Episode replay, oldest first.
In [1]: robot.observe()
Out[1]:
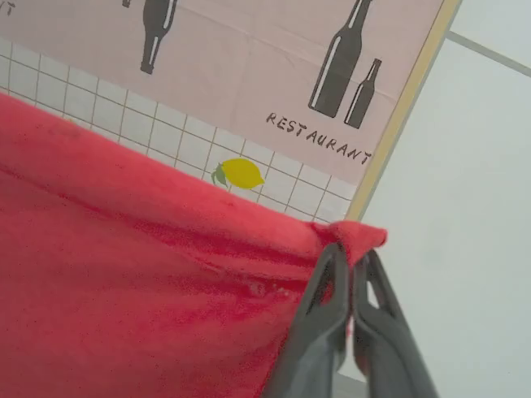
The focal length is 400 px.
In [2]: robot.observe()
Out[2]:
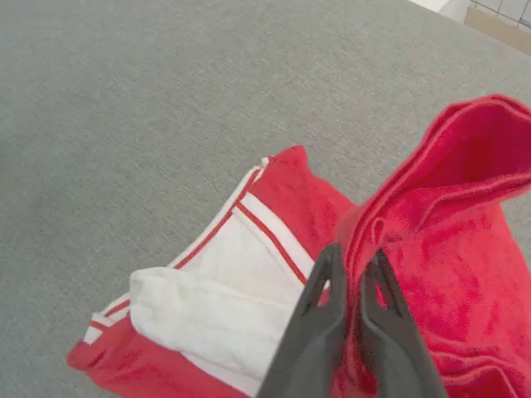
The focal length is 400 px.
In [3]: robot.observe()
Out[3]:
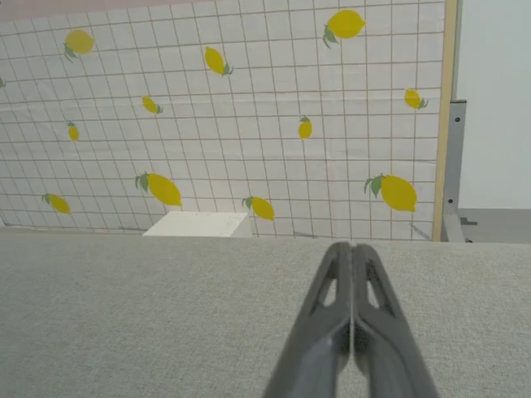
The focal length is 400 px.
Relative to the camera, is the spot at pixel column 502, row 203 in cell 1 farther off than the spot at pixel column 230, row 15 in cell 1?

yes

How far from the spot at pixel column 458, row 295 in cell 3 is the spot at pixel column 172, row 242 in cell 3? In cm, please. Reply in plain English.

Somewhere around 32.1cm.

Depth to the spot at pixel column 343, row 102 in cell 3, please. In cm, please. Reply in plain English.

Looks like 84.4cm.

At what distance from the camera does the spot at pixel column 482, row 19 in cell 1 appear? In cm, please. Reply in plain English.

About 65.1cm.

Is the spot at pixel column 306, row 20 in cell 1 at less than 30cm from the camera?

no

